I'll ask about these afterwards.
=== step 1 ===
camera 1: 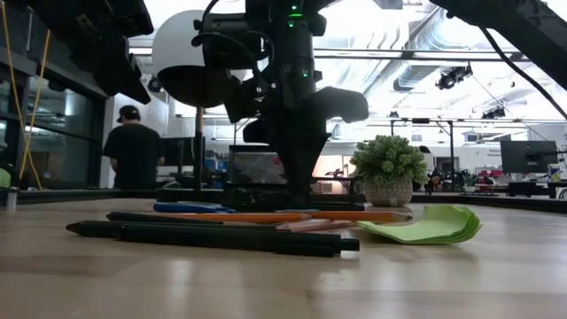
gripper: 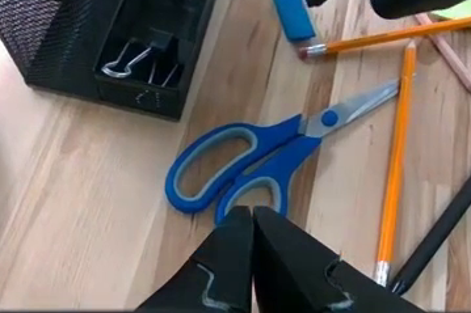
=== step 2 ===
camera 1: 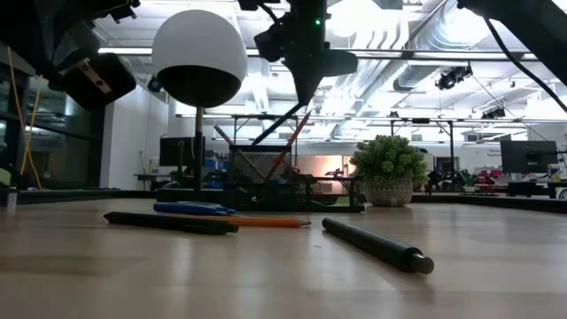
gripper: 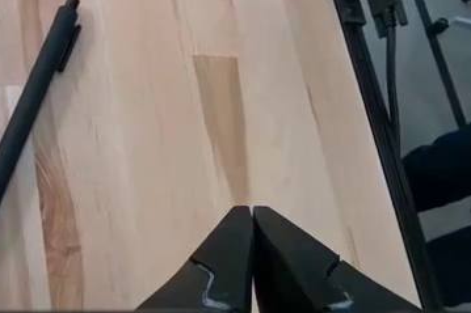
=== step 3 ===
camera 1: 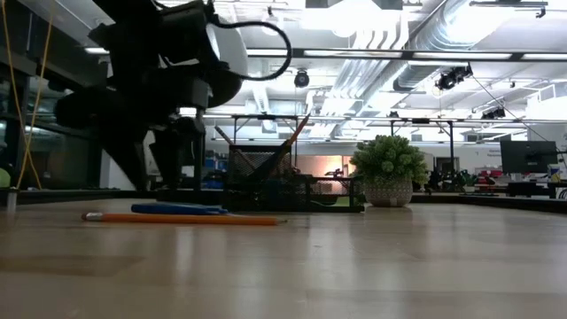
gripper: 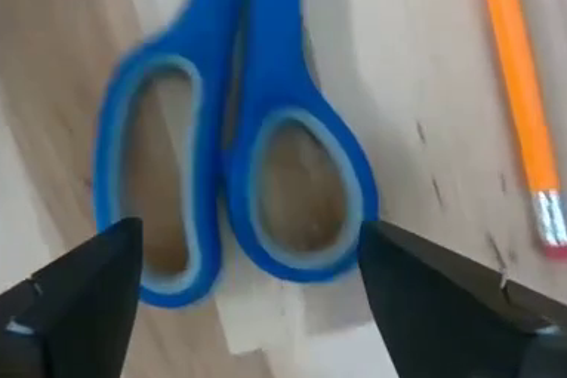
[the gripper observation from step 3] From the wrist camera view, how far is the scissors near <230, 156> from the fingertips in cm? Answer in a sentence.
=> The gap between the jaw tips and the scissors near <230, 156> is about 2.9 centimetres.
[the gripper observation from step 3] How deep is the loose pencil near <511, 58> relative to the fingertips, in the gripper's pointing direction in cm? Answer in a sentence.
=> The gripper's remaining advance to be level with the loose pencil near <511, 58> is 3.0 centimetres.
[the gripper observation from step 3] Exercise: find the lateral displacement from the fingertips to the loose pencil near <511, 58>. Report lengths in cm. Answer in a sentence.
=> The left/right displacement of the loose pencil near <511, 58> relative to the tool tip is 6.7 centimetres to the right.
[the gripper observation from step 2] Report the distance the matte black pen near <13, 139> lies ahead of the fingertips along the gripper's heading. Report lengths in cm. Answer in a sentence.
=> Moving straight along its axis, the tool tip reaches the level of the matte black pen near <13, 139> after 8.5 centimetres.
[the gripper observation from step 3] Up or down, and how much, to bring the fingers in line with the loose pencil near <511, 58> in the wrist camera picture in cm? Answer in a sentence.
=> In the gripper frame, the vertical correction needed to align with the loose pencil near <511, 58> is 3.8 centimetres up.
